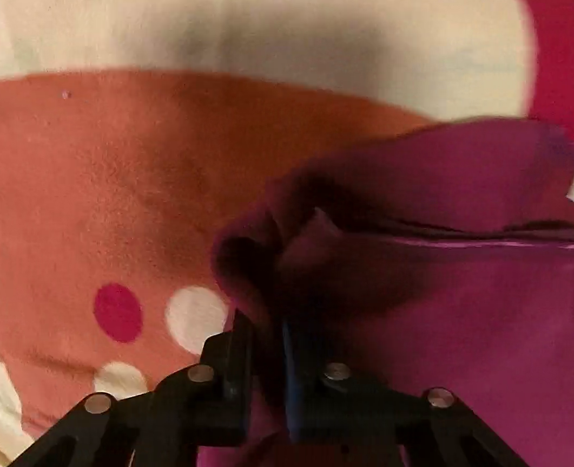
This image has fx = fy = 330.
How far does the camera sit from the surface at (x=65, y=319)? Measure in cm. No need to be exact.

13 centimetres, roughly.

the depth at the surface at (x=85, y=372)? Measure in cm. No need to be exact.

Approximately 14 centimetres.

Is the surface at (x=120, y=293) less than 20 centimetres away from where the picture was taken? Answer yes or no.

Yes

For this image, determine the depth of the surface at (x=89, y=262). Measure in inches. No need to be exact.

The camera is 5 inches from the surface at (x=89, y=262).

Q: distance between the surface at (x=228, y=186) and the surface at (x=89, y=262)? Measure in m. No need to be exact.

Estimated: 0.07 metres.

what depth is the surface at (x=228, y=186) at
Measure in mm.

Approximately 117 millimetres.

